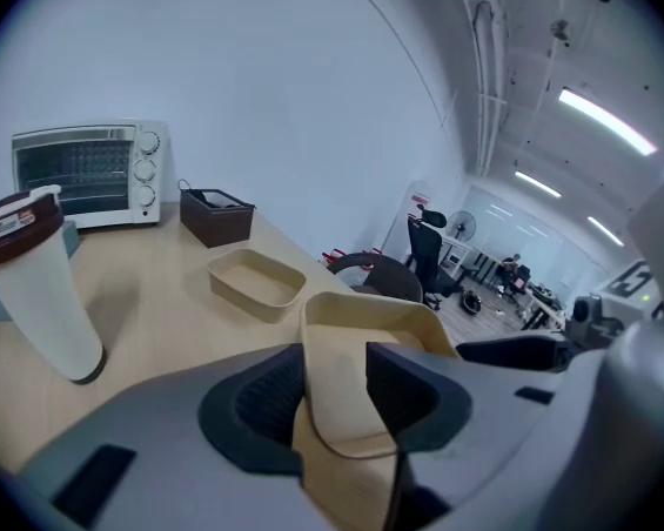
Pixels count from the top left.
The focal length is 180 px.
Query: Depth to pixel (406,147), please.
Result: Approximately 132.1 cm
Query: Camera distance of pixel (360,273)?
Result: Approximately 112.9 cm
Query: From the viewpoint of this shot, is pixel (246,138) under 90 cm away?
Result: Yes
